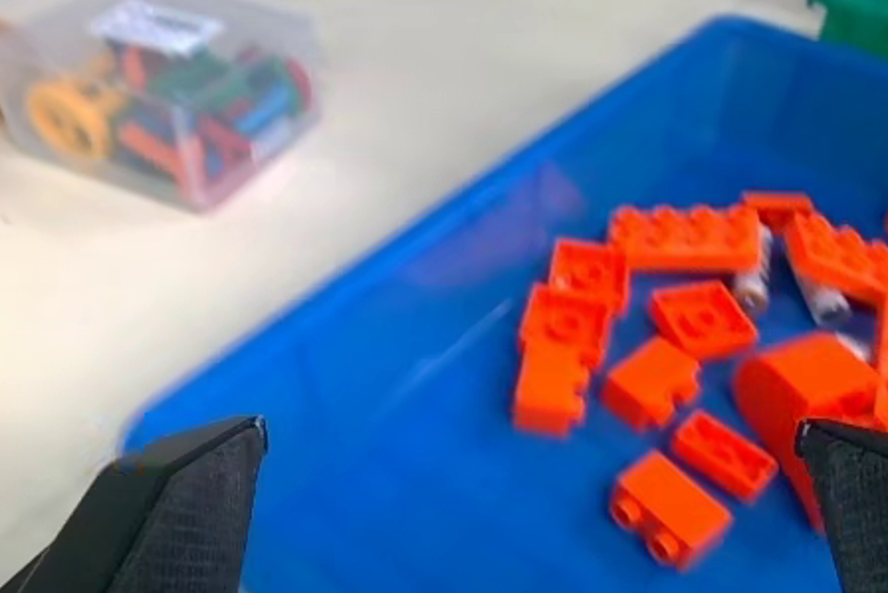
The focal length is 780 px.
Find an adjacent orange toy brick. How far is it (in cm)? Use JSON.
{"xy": [663, 504], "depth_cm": 23.0}
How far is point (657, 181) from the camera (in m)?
0.37
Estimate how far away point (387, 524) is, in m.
0.24
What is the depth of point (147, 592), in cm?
6.7
